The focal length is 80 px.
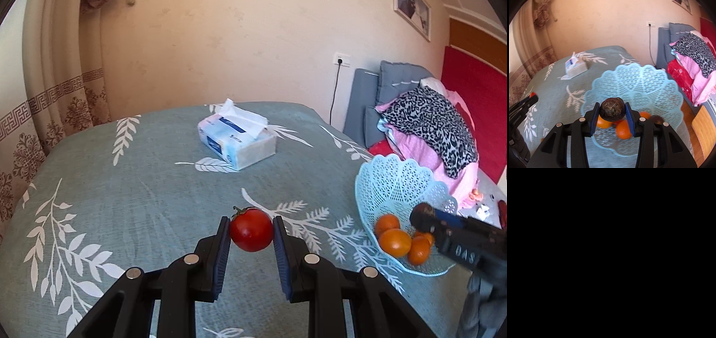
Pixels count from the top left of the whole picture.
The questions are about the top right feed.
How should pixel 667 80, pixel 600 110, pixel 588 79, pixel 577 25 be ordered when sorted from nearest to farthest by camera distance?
1. pixel 600 110
2. pixel 667 80
3. pixel 588 79
4. pixel 577 25

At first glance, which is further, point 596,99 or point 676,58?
point 676,58

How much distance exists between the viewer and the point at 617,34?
956 millimetres

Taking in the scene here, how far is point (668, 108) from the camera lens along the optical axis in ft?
0.46

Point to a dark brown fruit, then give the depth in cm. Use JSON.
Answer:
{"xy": [612, 111], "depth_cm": 10.6}

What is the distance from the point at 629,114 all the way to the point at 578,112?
6.71 inches

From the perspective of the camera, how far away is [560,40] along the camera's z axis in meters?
0.81

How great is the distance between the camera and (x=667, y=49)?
96.3 centimetres

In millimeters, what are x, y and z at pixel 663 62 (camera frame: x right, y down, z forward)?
(934, -403, 1160)

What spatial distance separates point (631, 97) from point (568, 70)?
0.883ft

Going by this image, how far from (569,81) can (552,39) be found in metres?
1.01

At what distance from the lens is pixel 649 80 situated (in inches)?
7.89

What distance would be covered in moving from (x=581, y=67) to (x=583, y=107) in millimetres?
217

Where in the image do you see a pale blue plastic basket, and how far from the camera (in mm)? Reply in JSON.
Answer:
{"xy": [645, 82], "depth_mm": 208}

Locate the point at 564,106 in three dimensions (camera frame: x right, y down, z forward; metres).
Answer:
(-0.156, 0.072, 0.223)

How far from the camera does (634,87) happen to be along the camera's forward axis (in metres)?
0.22

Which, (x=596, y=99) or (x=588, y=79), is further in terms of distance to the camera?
(x=588, y=79)

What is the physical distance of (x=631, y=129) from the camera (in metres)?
0.07

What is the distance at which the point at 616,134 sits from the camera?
0.14 m
